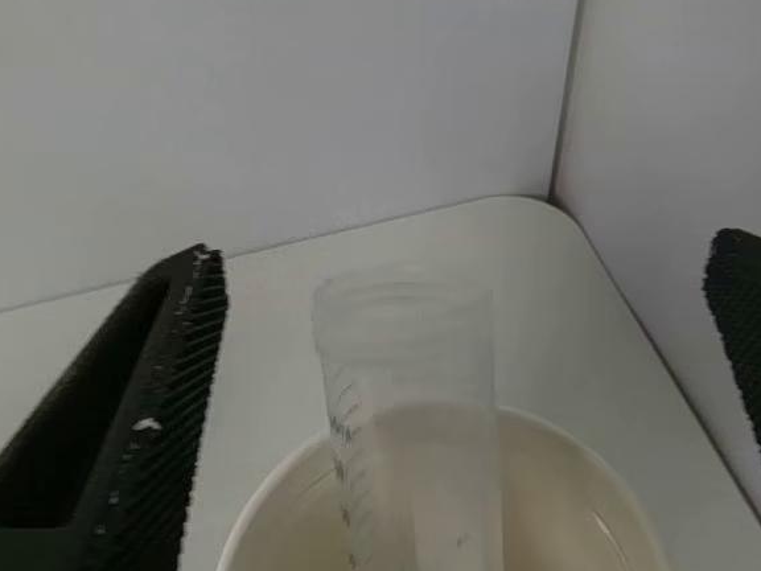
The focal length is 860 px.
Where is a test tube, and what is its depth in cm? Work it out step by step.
Position in the image: (420, 472)
Endpoints: (342, 513), (499, 504)
Size in the image = √((499 - 342)² + (513 - 504)²) = 157 px
Real size ≈ 2.9 cm
Distance from the camera = focal length · real size / size in the image = 860 · 2.9 / 157 = 15.9 cm
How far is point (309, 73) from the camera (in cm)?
26.6
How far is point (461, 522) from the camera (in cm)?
15.9
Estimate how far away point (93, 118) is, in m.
0.254
